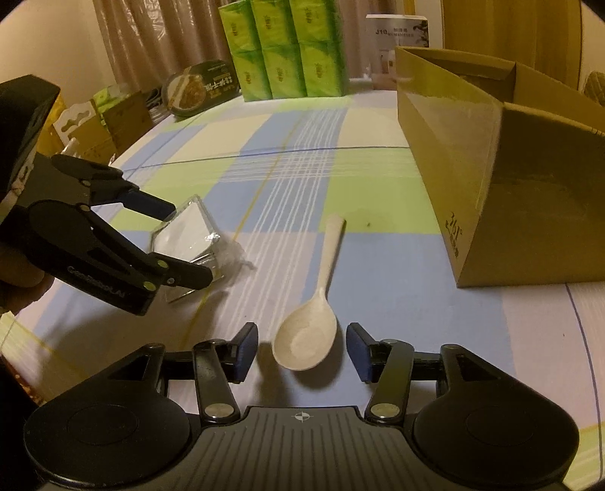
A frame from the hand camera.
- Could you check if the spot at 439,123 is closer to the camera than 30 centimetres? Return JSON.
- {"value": true}
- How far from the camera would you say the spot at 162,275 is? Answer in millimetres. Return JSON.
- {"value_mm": 156}
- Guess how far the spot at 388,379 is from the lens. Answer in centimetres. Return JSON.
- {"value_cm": 7.2}
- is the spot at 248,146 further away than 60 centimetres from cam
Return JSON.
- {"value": false}
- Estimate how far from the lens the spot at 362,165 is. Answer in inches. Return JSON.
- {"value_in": 12.4}
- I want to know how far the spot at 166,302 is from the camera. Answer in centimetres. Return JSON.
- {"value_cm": 21.3}
